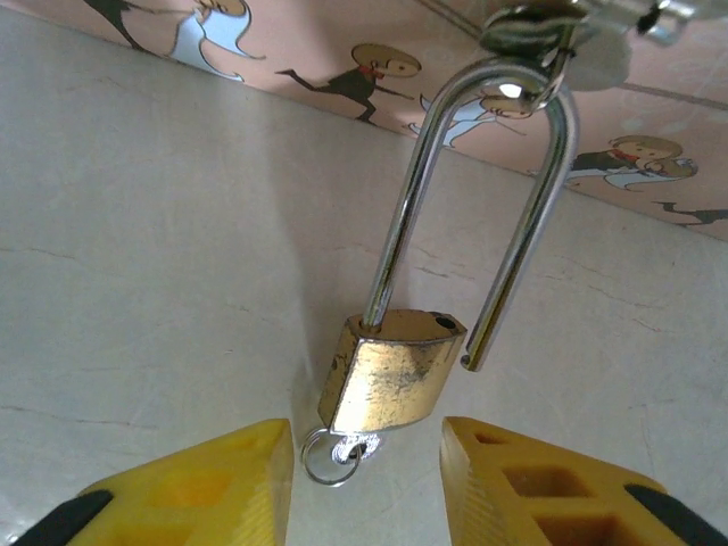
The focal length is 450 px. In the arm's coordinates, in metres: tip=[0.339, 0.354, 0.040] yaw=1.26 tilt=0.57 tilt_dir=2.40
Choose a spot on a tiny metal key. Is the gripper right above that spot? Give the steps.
Tiny metal key: at (347, 446)
Where the gripper would land: (360, 436)
Offset right in the image ~ 0.001 m
Offset up in the image ~ -0.007 m
Image right, in the arm's axes = (cos(yaw), sin(yaw)) = (cos(1.26), sin(1.26)) = (0.306, 0.952)
Image up, in the arm's axes = (-sin(yaw), cos(yaw)) = (-0.952, 0.306)
Move = offset right * image right + offset up * image up = 0.001 * (0.306, 0.952) + (-0.007) * (-0.952, 0.306) = (0.007, -0.001) m
New position = tip + move = (0.339, 0.354) + (0.007, -0.001) = (0.346, 0.353) m
Distance to move = sqrt(0.007**2 + (-0.001)**2) = 0.007 m
Lined up (within 0.02 m)? 0.007 < 0.02, so yes
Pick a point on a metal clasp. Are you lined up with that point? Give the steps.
Metal clasp: at (535, 23)
Where the gripper would land: (360, 436)
Offset right in the image ~ 0.014 m
Offset up in the image ~ 0.067 m
Image right, in the arm's axes = (cos(yaw), sin(yaw)) = (cos(1.26), sin(1.26)) = (0.306, 0.952)
Image up, in the arm's axes = (-sin(yaw), cos(yaw)) = (-0.952, 0.306)
Move = offset right * image right + offset up * image up = 0.014 * (0.306, 0.952) + 0.067 * (-0.952, 0.306) = (-0.060, 0.034) m
New position = tip + move = (0.339, 0.354) + (-0.060, 0.034) = (0.279, 0.388) m
Distance to move = sqrt((-0.060)**2 + 0.034**2) = 0.069 m
Lined up (within 0.02 m)? 0.069 >= 0.02, so no
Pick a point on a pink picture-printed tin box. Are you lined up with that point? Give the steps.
Pink picture-printed tin box: at (341, 46)
Where the gripper would land: (360, 436)
Offset right in the image ~ -0.007 m
Offset up in the image ~ 0.077 m
Image right, in the arm's axes = (cos(yaw), sin(yaw)) = (cos(1.26), sin(1.26)) = (0.306, 0.952)
Image up, in the arm's axes = (-sin(yaw), cos(yaw)) = (-0.952, 0.306)
Move = offset right * image right + offset up * image up = -0.007 * (0.306, 0.952) + 0.077 * (-0.952, 0.306) = (-0.075, 0.017) m
New position = tip + move = (0.339, 0.354) + (-0.075, 0.017) = (0.264, 0.371) m
Distance to move = sqrt((-0.075)**2 + 0.017**2) = 0.077 m
Lined up (within 0.02 m)? 0.077 >= 0.02, so no
